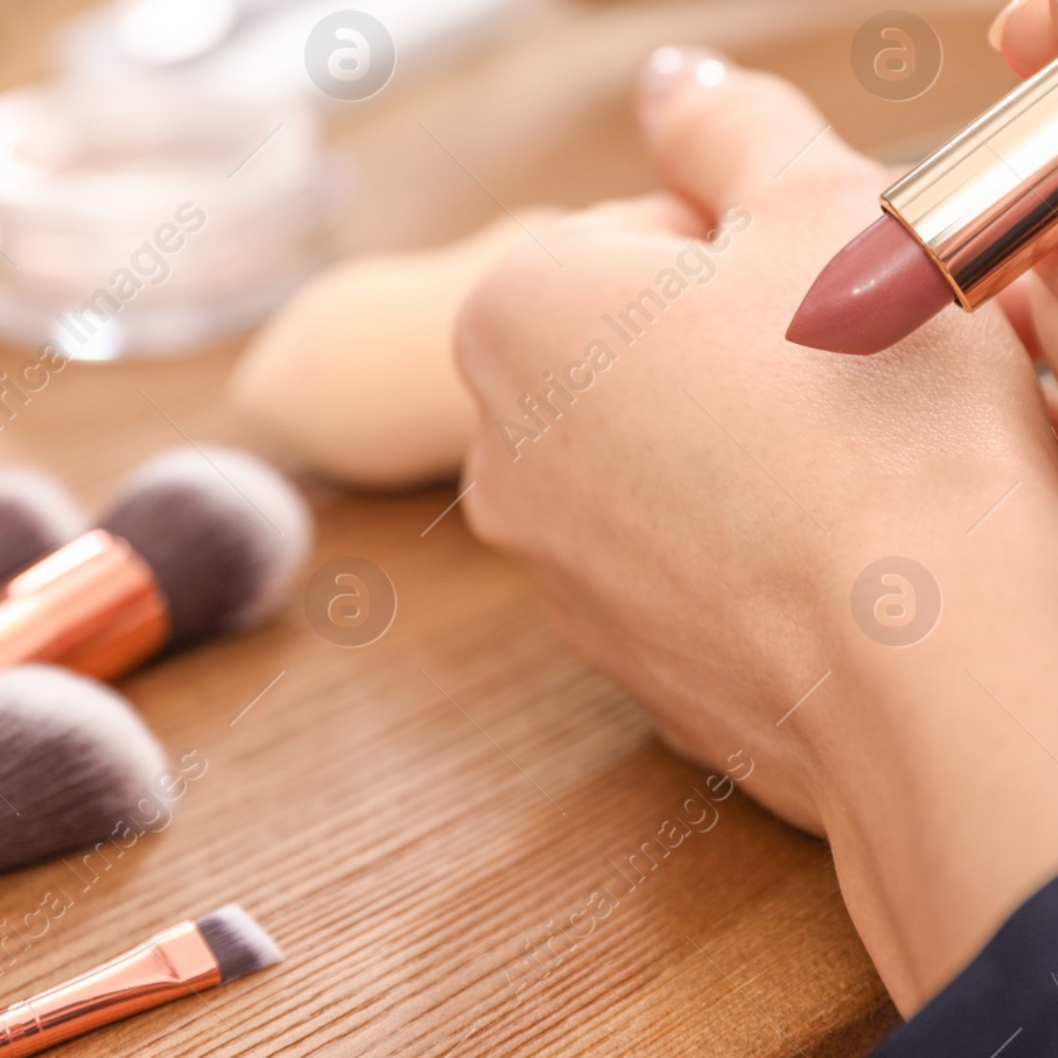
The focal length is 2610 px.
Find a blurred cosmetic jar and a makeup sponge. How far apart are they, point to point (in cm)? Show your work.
Blurred cosmetic jar: pixel (133, 217), depth ≈ 40.0 cm
Makeup sponge: pixel (372, 362), depth ≈ 36.2 cm
Offset across the image ≈ 4.6 cm
Depth offset = 40.0 - 36.2 = 3.8 cm
Total distance = √(offset across the image² + depth offset²) = √(4.6² + 3.8²) = 6.0 cm
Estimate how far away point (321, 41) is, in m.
0.48
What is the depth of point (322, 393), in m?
0.36
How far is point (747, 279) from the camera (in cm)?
32.0
